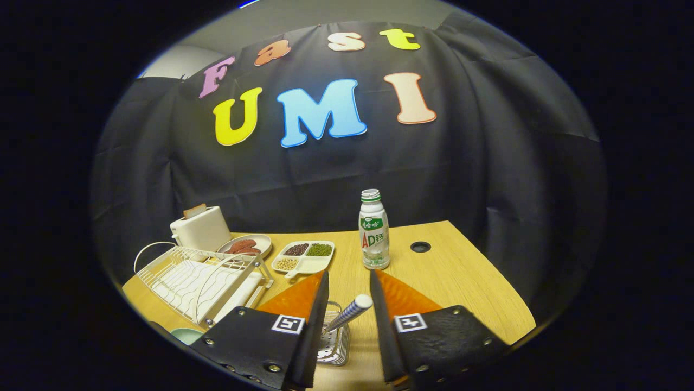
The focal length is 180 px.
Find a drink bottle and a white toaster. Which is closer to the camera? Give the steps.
Drink bottle: pixel (374, 231), depth ≈ 34.3 cm
White toaster: pixel (200, 228), depth ≈ 42.7 cm
Comparison: 34.3 < 42.7
Closer: drink bottle
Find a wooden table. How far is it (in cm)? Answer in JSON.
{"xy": [461, 282], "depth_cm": 27.4}
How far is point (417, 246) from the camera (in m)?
0.454
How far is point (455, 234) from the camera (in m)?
0.483
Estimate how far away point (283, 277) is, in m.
0.369
